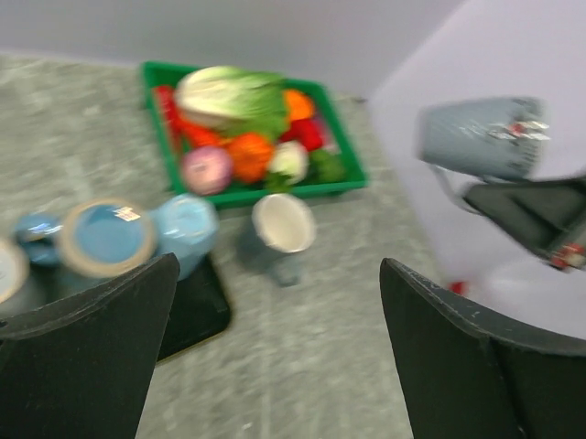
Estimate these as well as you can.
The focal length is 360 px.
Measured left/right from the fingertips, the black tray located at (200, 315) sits 12 cm left.
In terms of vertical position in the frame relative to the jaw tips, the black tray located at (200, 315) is further down.
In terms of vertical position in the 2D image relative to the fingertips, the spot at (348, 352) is further down.
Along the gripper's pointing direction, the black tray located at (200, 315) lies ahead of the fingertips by 12 cm.
